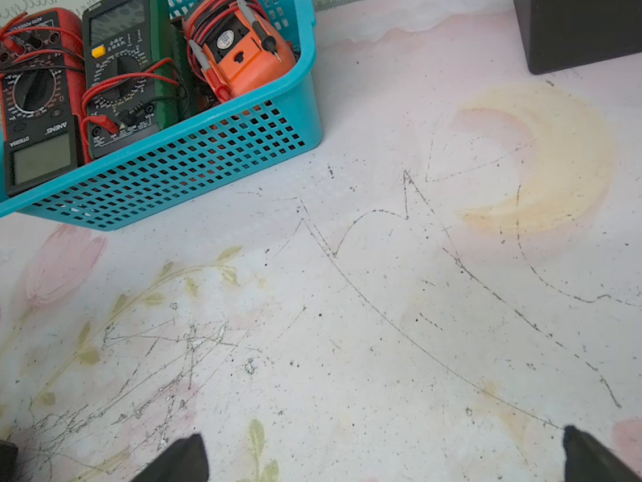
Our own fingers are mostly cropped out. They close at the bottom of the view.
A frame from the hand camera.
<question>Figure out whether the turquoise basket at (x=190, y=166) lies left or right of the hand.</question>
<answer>Left</answer>
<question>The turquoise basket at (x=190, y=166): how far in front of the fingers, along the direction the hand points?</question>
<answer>11.7 in</answer>
